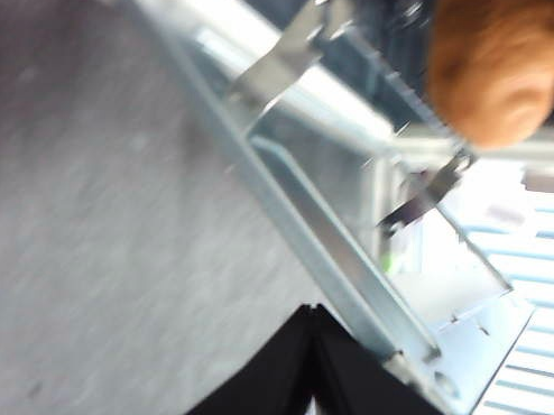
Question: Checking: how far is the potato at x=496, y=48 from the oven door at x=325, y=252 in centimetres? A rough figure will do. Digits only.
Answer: 14

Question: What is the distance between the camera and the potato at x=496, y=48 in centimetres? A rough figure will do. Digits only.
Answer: 21

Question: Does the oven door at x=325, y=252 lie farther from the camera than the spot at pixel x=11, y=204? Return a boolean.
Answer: False

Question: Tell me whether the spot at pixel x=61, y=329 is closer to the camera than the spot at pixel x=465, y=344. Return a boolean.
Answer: True

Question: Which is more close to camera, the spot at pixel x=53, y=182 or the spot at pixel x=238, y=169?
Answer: spot at pixel x=238, y=169

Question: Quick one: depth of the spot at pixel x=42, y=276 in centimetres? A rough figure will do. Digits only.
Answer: 20

